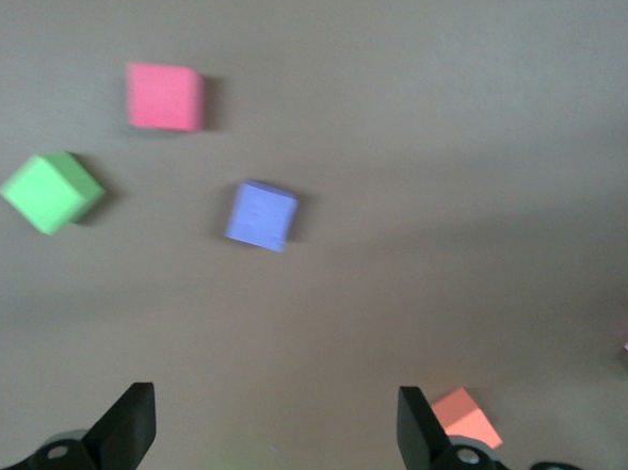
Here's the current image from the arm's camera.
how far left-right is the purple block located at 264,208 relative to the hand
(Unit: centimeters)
3.1 centimeters left
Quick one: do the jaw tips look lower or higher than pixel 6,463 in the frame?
Higher
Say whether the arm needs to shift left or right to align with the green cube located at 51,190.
Left
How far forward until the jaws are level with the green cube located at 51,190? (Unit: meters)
0.272 meters
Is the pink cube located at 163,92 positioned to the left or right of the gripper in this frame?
Left
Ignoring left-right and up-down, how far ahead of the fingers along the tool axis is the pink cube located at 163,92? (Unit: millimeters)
262 millimeters
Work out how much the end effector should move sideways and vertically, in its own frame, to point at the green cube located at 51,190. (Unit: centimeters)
25.2 centimeters left; 10.2 centimeters up
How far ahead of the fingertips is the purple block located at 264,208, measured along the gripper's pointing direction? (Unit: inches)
11.4 inches
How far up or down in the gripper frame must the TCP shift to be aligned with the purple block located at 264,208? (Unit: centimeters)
8.3 centimeters up
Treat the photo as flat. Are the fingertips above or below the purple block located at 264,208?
Below
